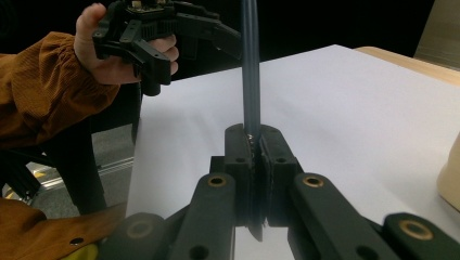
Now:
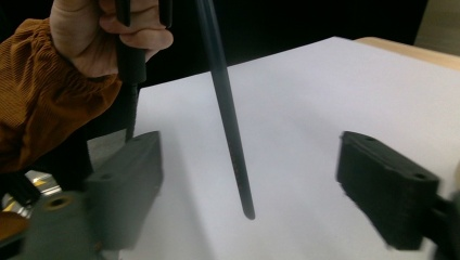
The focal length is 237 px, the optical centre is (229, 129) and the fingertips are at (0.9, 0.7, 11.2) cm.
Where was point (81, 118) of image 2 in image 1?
[90, 112]
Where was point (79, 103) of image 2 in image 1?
[89, 100]
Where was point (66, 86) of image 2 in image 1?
[83, 88]
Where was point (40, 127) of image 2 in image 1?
[60, 118]
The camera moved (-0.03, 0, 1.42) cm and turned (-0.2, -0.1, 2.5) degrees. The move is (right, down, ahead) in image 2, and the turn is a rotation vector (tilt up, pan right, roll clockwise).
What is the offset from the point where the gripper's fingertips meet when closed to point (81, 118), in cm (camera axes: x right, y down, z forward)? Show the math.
In image 1: (90, 112)
Lens distortion: small
With the camera's turn undone = (90, 112) rotated by (0.2, 0.1, -2.5) degrees = (90, 117)
Parallax in x = 90 - 81 = 9 px, too small to triangulate
Depth ≈ 25.7 cm
Right of the camera ≈ -16.2 cm
Down from the camera ≈ -1.2 cm
Offset = (right, down, depth) - fingertips = (-16.2, -1.2, 25.7) - (0.9, 0.7, 11.2) = (-17.1, -1.9, 14.5) cm
Between the fingers? no
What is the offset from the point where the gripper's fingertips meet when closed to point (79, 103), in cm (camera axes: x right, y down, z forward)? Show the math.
In image 1: (89, 100)
Lens distortion: small
With the camera's turn undone = (89, 100) rotated by (0.2, 0.1, -2.5) degrees = (88, 105)
Parallax in x = 88 - 79 = 9 px, too small to triangulate
Depth ≈ 24.9 cm
Right of the camera ≈ -15.9 cm
Down from the camera ≈ -2.8 cm
Offset = (right, down, depth) - fingertips = (-15.9, -2.8, 24.9) - (0.9, 0.7, 11.2) = (-16.8, -3.5, 13.7) cm
Between the fingers? no
